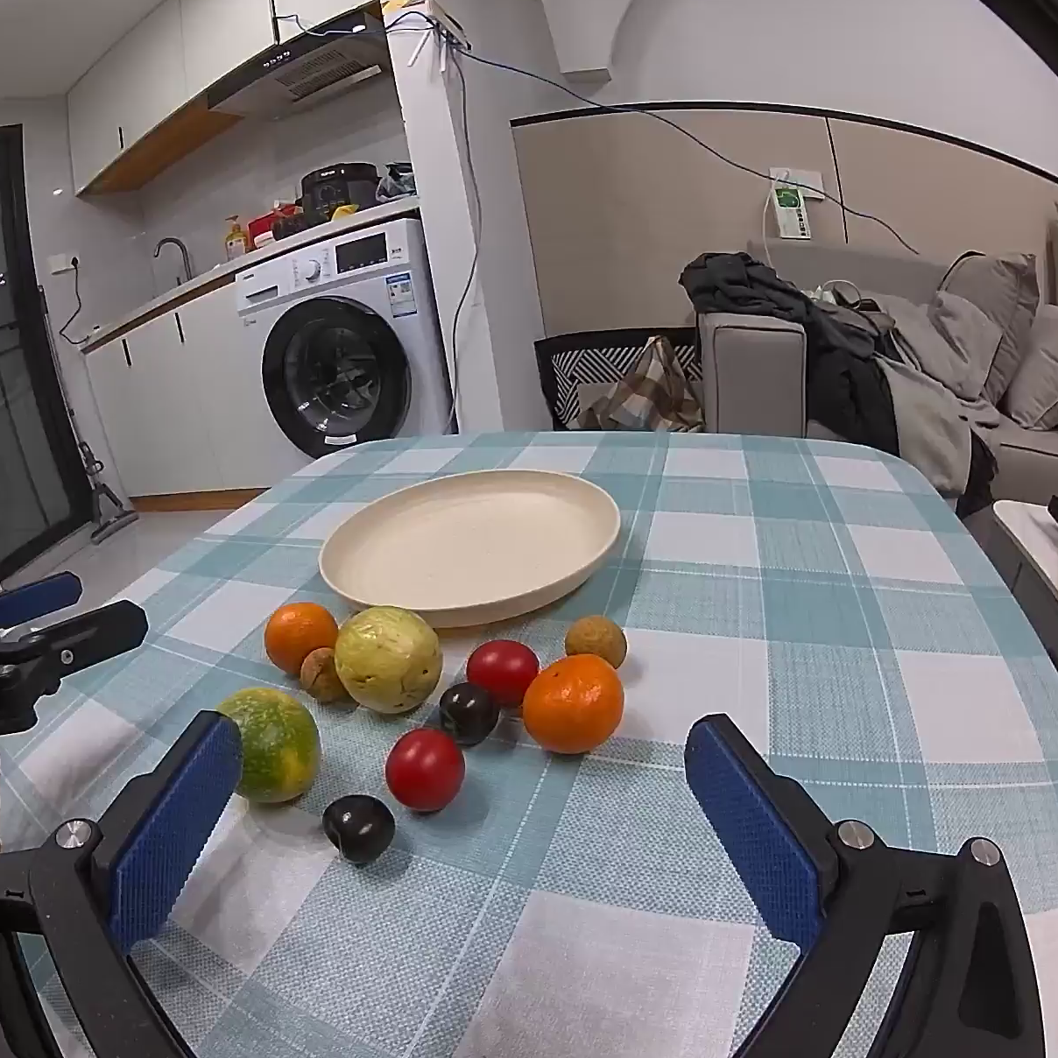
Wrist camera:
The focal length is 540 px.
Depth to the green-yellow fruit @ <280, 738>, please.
approximately 0.184 metres
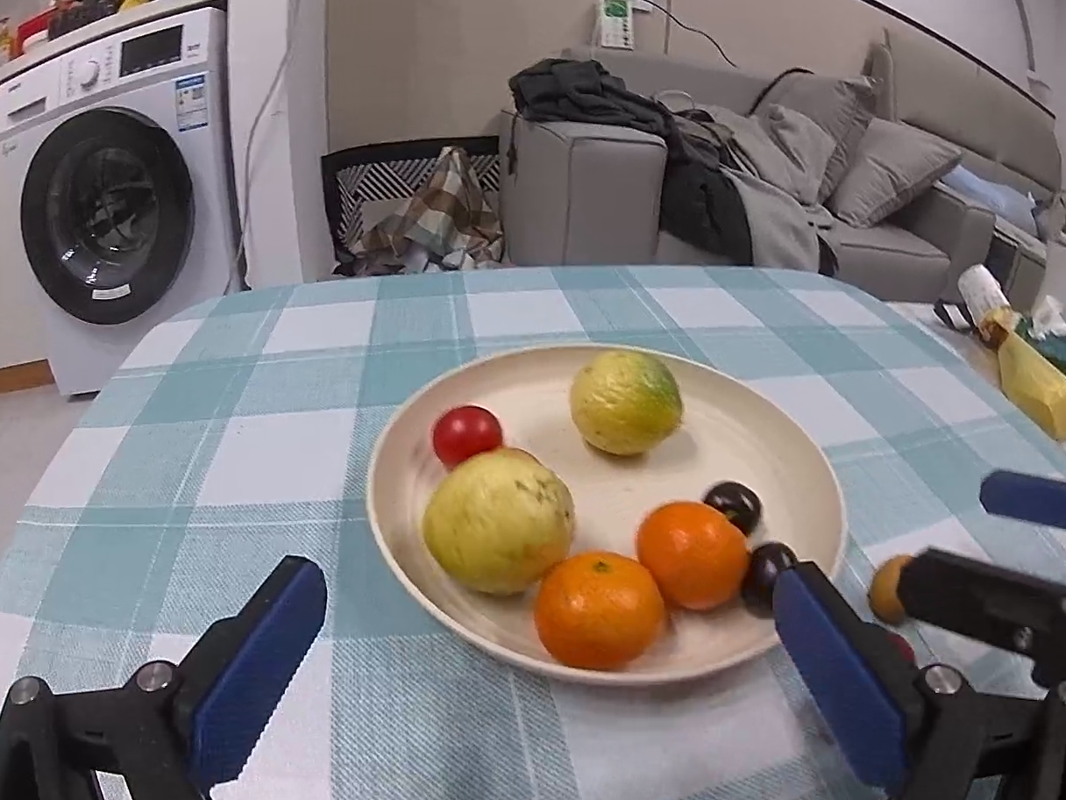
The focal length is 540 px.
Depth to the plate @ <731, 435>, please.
approximately 0.266 metres
